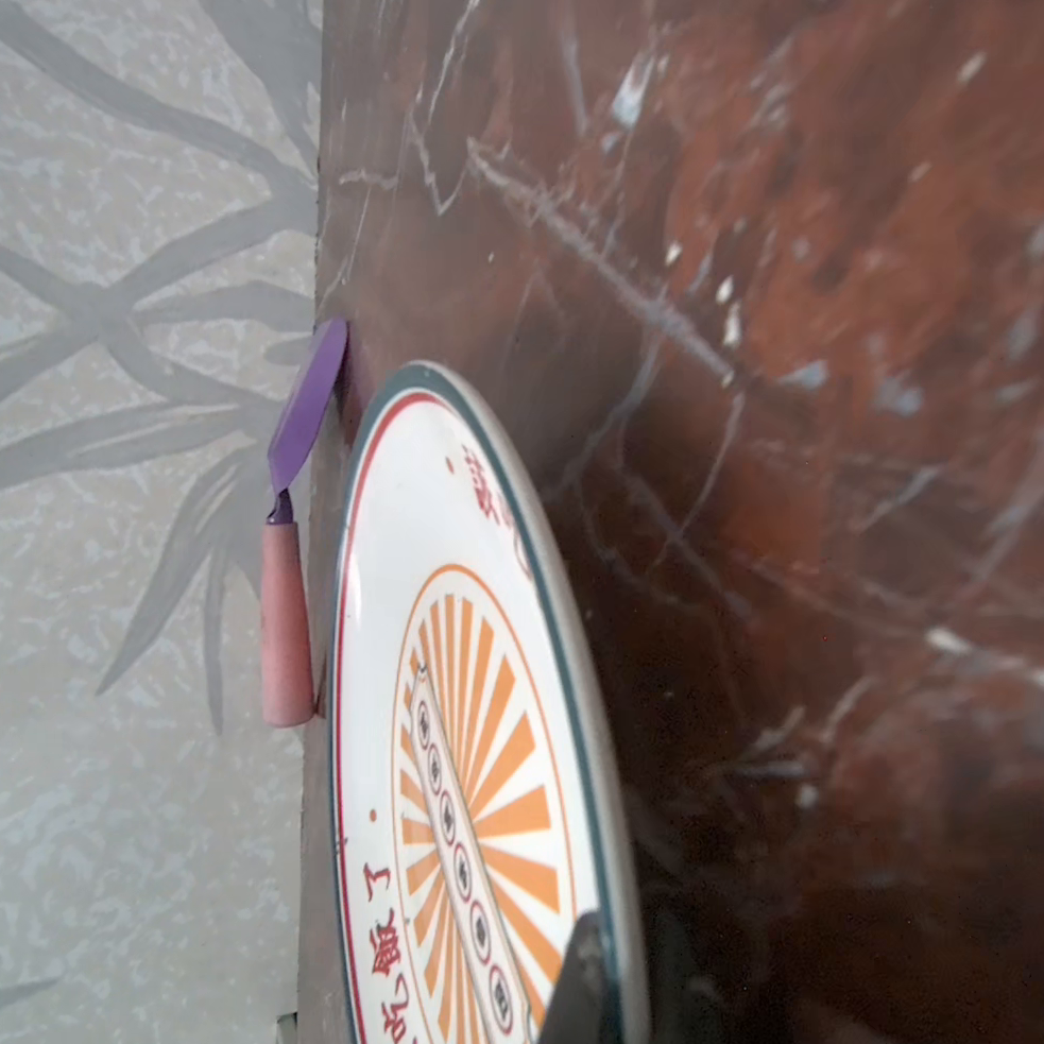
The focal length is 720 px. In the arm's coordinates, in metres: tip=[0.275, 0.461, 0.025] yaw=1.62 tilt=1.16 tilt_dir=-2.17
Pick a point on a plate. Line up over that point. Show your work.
Plate: pixel (475, 785)
Where the gripper would land: (693, 927)
Error right in the image ≈ -0.061 m
Error up in the image ≈ 0.009 m
Image right, in the arm's axes = (cos(yaw), sin(yaw)) = (cos(1.62), sin(1.62)) = (-0.049, 0.999)
Image up, in the arm's axes = (-sin(yaw), cos(yaw)) = (-0.999, -0.049)
Move = error right * image right + error up * image up = -0.061 * (-0.049, 0.999) + 0.009 * (-0.999, -0.049) = (-0.006, -0.061) m
New position = tip + move = (0.275, 0.461) + (-0.006, -0.061) = (0.269, 0.400) m
Length of the move = sqrt((-0.006)^2 + (-0.061)^2) = 0.061 m
Lined up before the move (within 0.02 m)? 0.061 >= 0.02, so no
